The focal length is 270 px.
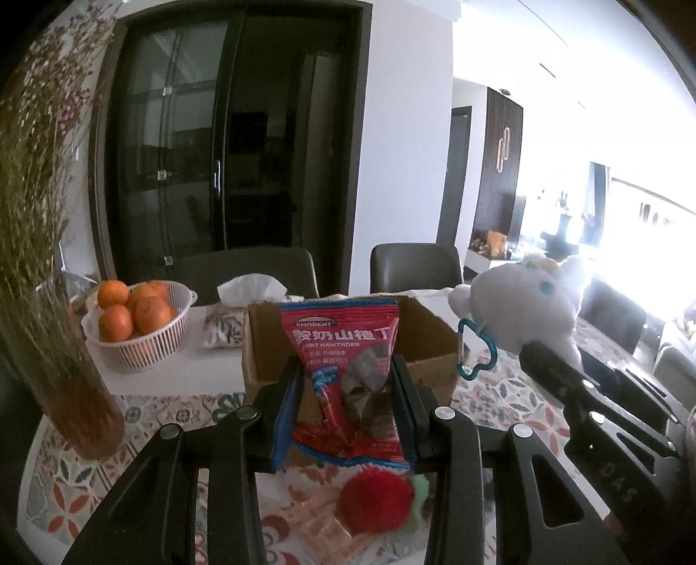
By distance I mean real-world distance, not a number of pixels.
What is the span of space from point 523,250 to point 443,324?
140.89 inches

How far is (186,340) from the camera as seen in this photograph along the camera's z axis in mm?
471

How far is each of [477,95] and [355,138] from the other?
7.273 ft

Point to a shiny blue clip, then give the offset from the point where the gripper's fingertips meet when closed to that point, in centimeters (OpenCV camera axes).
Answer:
(478, 349), offset (29.5, 8.5, 39.9)

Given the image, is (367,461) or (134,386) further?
(134,386)

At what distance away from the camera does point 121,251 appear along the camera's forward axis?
120.7 centimetres

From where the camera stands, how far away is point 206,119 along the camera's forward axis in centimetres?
107.1

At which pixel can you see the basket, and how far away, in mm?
(144, 343), 357 mm

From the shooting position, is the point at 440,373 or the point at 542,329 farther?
the point at 440,373

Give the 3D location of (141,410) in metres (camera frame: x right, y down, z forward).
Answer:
(-0.319, 0.181, 0.299)

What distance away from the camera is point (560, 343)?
0.11 m

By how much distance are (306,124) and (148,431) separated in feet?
5.44

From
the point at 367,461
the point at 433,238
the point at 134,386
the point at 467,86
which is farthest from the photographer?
the point at 467,86

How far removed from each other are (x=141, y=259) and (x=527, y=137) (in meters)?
4.04

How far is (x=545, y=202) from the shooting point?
107.84 inches

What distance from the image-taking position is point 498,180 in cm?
252.3

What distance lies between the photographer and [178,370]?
0.40 m

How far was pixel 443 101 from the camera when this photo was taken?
4.215 ft

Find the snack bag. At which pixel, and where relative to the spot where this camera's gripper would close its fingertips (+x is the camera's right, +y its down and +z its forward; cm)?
[348, 373], offset (0.2, -0.4, -2.7)

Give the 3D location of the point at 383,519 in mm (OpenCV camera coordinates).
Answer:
(37, 213, 186)

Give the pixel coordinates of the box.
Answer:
(435, 347)
